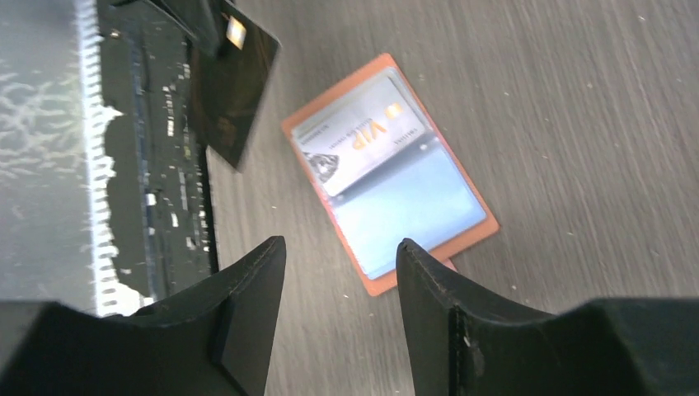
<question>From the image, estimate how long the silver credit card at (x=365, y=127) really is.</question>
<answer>9.3 cm</answer>
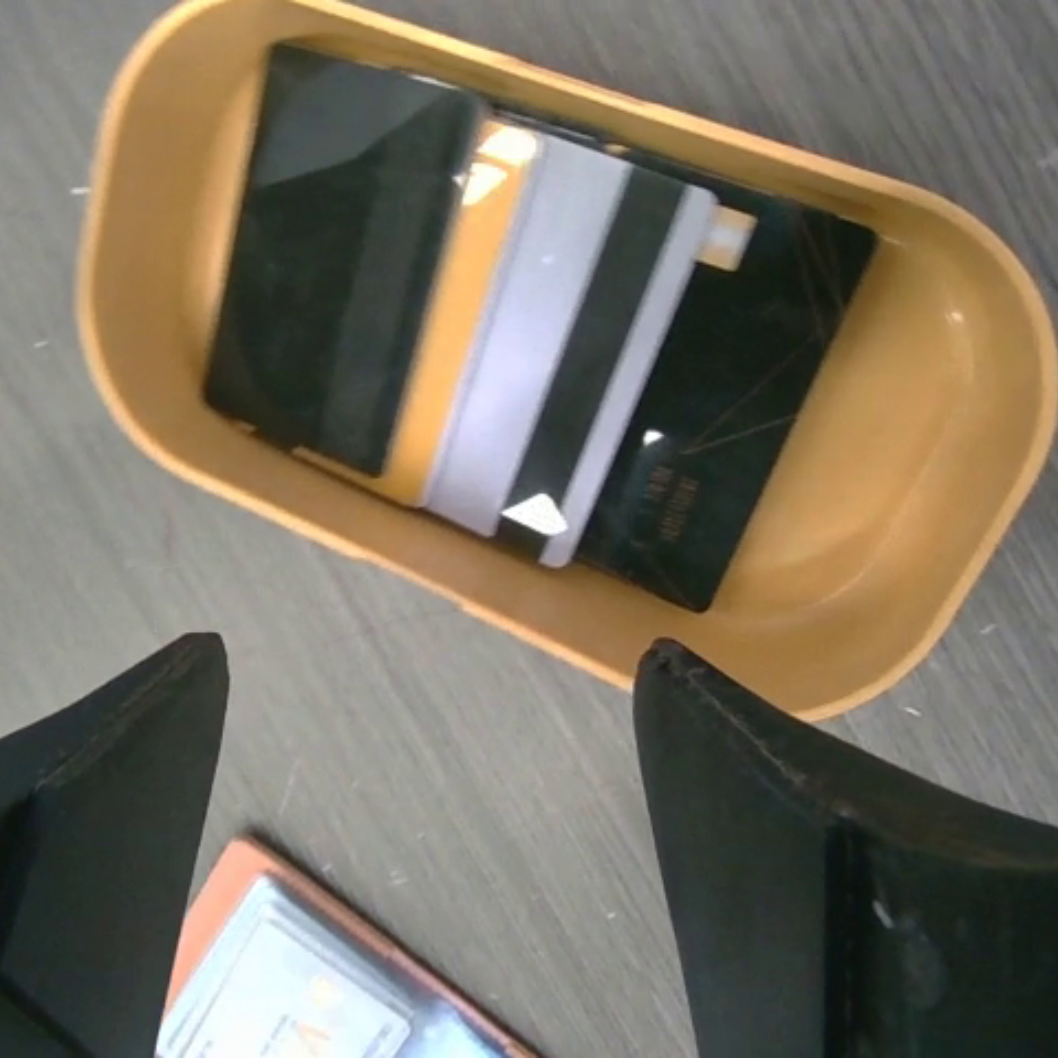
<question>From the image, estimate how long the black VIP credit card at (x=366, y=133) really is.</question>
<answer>8.6 cm</answer>
